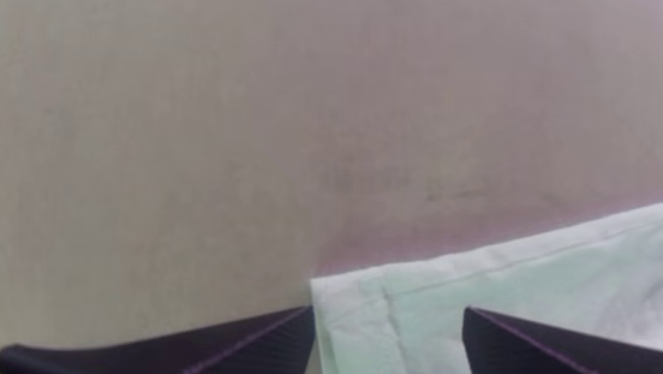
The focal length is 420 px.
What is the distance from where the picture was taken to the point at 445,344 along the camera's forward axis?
12.9 cm

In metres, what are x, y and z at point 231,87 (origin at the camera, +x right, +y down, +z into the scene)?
(-0.035, -0.034, 0.136)

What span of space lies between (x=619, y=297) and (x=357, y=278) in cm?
11.0

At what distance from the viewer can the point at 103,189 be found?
0.128m

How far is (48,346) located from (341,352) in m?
0.110

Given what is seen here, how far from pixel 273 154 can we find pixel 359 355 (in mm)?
71

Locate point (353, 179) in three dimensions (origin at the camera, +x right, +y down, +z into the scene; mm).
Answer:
(7, -2, 134)

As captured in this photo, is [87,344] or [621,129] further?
[621,129]

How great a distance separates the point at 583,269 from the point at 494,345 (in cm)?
8.0

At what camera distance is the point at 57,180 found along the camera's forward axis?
127 mm

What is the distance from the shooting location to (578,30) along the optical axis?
15.0cm

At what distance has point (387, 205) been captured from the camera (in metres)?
0.134

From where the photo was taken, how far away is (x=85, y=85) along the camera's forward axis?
132 millimetres

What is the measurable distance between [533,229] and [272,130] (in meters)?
0.098

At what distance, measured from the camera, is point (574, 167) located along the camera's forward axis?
0.462 feet

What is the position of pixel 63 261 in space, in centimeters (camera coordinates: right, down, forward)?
(-9.7, 2.4, 12.4)

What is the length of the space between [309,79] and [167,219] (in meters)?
0.066

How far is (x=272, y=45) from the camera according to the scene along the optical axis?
13.9cm

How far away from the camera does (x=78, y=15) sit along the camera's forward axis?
0.445ft
